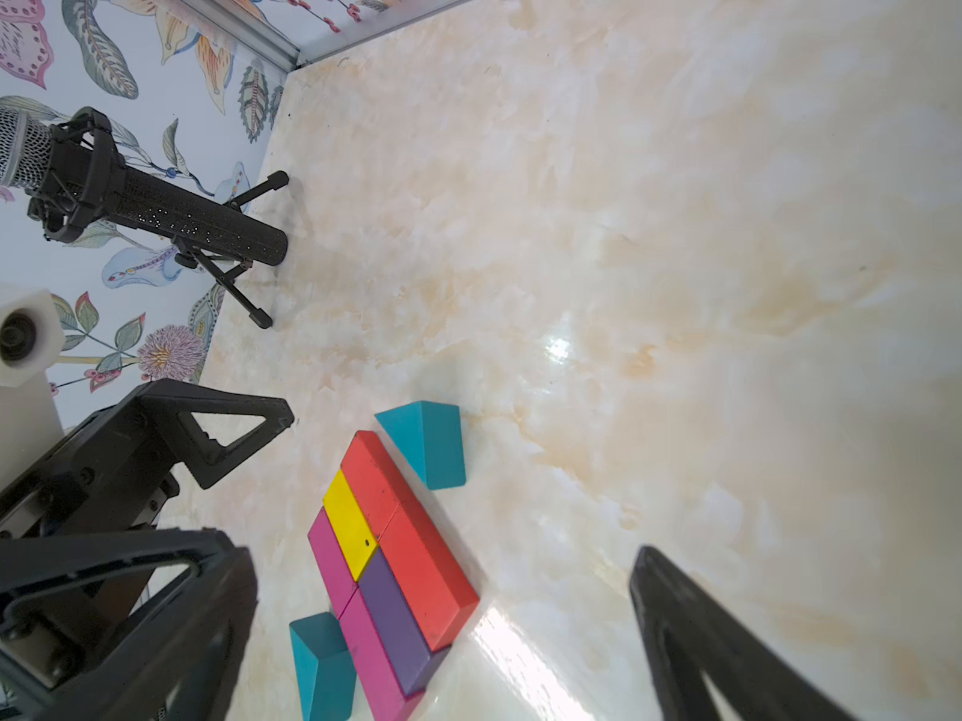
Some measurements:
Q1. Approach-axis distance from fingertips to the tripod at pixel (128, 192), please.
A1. 272 millimeters

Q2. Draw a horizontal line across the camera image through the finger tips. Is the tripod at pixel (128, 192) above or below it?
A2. Above

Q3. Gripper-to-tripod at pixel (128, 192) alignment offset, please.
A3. Left: 252 millimeters, up: 46 millimeters

